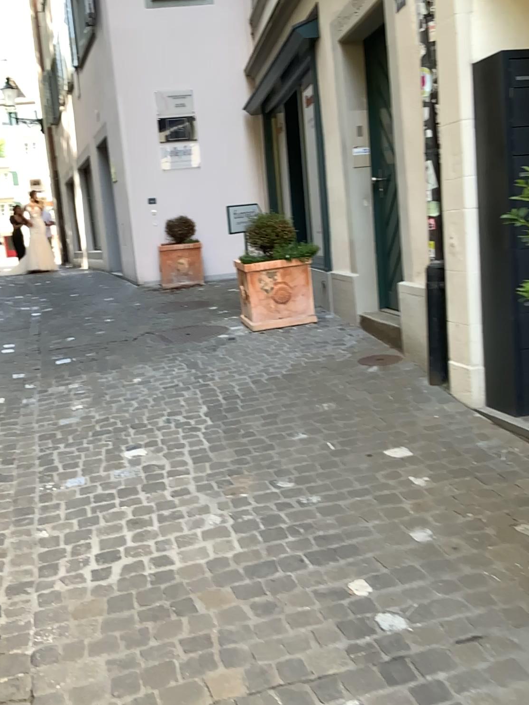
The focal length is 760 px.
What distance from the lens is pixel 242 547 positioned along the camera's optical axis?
274 centimetres

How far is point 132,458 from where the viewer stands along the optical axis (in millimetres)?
3701

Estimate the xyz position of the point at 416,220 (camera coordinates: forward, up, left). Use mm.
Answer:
(4376, 756, -872)

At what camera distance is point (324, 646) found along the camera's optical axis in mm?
2158

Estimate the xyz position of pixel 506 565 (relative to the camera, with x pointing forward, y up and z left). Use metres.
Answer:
(2.50, -0.69, -0.78)

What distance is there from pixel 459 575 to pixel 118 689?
43.9 inches

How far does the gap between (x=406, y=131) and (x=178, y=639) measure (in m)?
3.07

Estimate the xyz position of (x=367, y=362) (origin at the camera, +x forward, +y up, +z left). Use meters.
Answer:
(4.86, -0.06, -0.65)

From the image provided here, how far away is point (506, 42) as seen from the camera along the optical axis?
3672 mm

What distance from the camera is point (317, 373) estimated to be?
4.77m

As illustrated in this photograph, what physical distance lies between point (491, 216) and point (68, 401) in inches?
107

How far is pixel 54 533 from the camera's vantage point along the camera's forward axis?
9.70 feet

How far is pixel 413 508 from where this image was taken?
2.94 meters

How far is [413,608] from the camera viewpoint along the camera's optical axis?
7.56ft

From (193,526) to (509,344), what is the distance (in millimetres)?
1863

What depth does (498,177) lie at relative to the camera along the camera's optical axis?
3646 mm

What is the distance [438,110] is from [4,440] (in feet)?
9.49

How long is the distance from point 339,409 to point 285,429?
386mm
